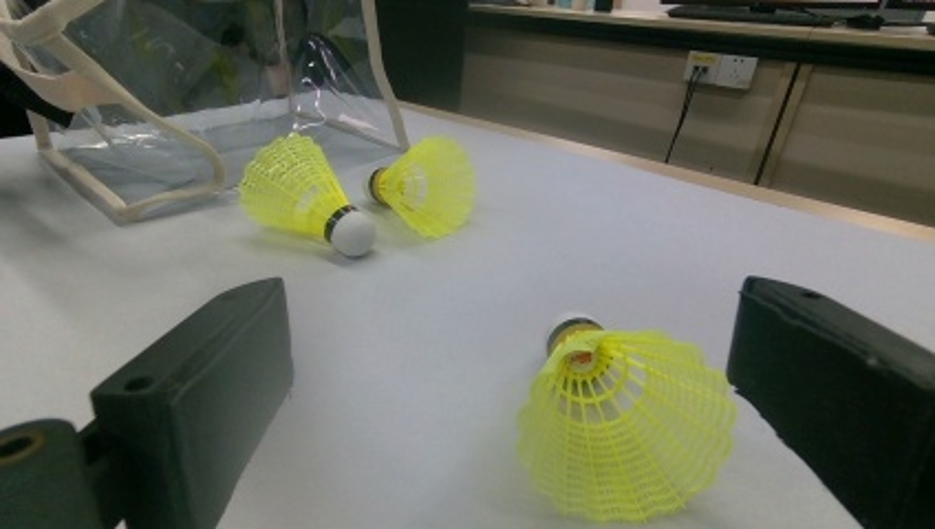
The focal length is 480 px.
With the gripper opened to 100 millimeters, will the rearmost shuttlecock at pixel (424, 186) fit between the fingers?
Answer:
yes
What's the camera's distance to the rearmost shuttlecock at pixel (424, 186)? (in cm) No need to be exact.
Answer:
approx. 33 centimeters
